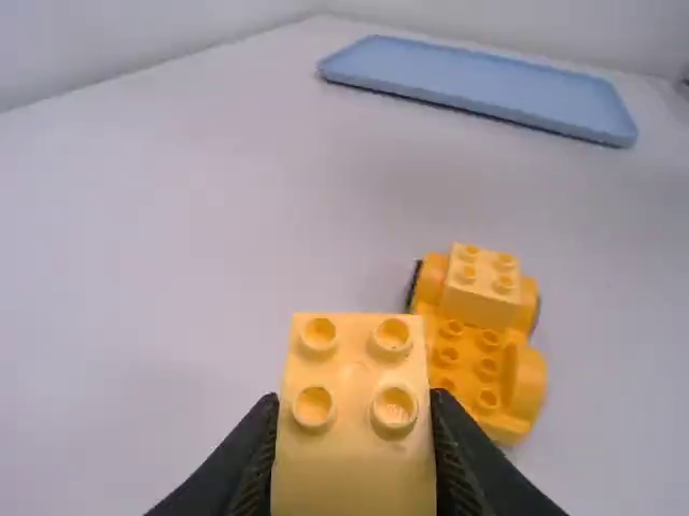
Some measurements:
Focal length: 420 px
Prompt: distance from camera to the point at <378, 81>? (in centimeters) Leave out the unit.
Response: 49.2

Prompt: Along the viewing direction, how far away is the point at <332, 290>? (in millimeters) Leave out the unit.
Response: 229

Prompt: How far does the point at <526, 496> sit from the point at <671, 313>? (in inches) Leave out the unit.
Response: 10.0

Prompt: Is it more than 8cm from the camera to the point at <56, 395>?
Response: Yes

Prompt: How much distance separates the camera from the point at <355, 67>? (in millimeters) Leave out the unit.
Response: 556

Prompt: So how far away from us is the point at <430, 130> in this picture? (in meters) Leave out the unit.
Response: 0.426

